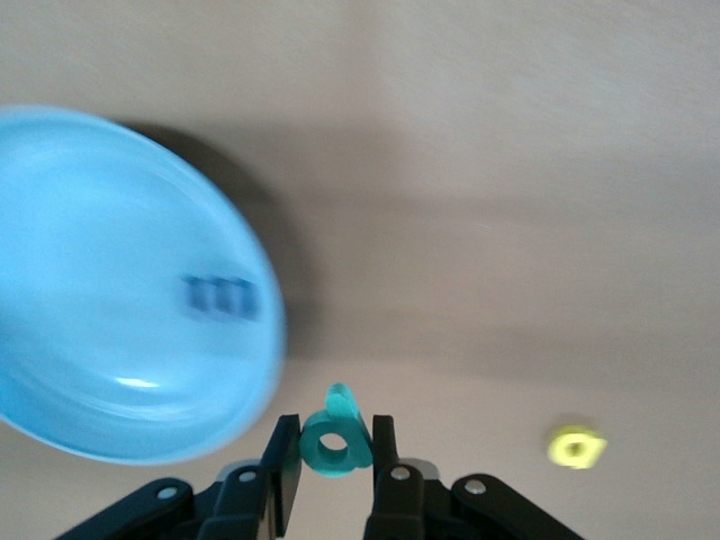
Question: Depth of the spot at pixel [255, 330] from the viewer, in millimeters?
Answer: The depth of the spot at pixel [255, 330] is 234 millimeters.

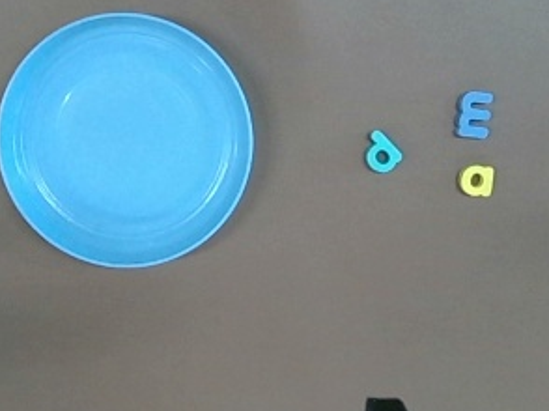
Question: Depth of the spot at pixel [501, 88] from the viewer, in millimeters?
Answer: The depth of the spot at pixel [501, 88] is 584 millimeters.

